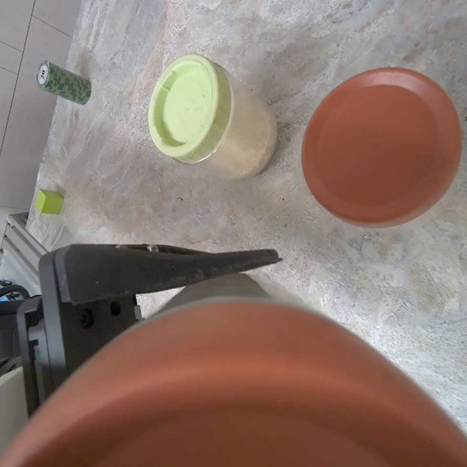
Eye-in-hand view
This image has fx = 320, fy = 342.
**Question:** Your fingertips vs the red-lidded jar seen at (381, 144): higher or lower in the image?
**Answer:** lower

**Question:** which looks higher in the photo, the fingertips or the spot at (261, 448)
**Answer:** the fingertips

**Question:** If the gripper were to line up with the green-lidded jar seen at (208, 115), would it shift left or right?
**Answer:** left

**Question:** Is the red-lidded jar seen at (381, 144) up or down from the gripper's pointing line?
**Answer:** up

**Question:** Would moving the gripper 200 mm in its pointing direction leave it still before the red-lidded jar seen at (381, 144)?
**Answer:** no

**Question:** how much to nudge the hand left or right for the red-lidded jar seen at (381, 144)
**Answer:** 82 mm right

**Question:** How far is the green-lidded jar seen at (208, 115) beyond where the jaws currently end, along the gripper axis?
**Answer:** ~197 mm

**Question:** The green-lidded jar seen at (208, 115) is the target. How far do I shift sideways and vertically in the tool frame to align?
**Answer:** 20 mm left / 44 mm up

